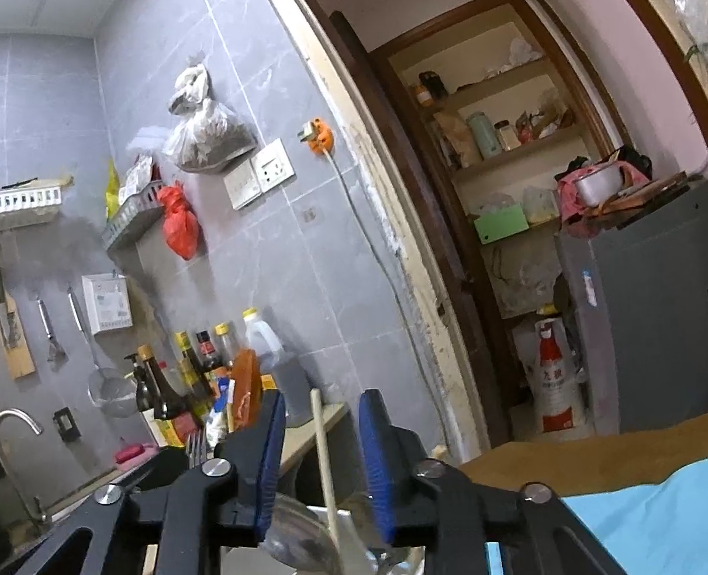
> What depth would a depth sensor at the camera report for point column 117, row 214? Roughly is fine. Reply in plain English.
From where the picture was taken, point column 117, row 214 is about 780 mm away.
> what depth is point column 44, row 284 at
Roughly is fine. Reply in plain English.
As far as I can tell, point column 44, row 284 is 672 mm from the camera.
> How far is point column 68, row 489 to point column 590, row 153? Roughly is fine. Reply in plain English.
The actual distance between point column 68, row 489 and point column 590, row 153 is close to 2381 mm.
